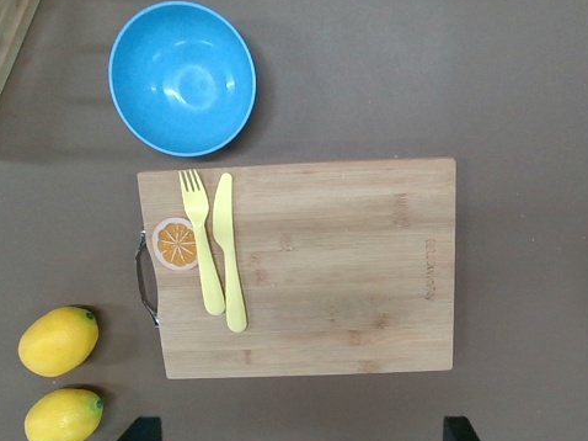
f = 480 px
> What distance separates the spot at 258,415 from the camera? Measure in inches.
around 22.3 inches
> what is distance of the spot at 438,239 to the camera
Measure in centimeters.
around 49.2 centimeters
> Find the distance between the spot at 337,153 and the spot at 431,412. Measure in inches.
around 12.7 inches
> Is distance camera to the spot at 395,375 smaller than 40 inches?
yes
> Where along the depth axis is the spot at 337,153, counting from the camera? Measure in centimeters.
around 50.0 centimeters
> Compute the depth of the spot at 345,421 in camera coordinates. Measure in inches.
around 21.9 inches
